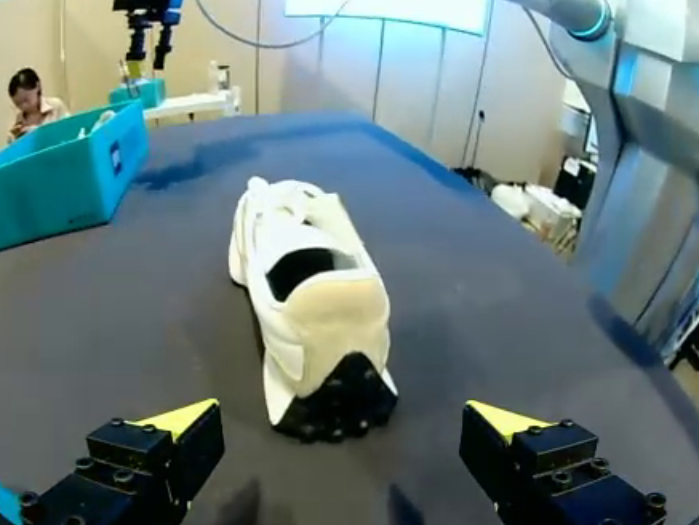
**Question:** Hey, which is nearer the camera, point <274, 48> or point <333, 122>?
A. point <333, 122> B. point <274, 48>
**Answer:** A.

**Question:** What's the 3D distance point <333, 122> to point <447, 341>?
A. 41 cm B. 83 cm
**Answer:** B.

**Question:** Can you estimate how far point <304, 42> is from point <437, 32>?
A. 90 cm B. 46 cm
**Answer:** A.

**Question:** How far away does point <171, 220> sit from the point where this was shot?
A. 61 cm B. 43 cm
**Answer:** B.

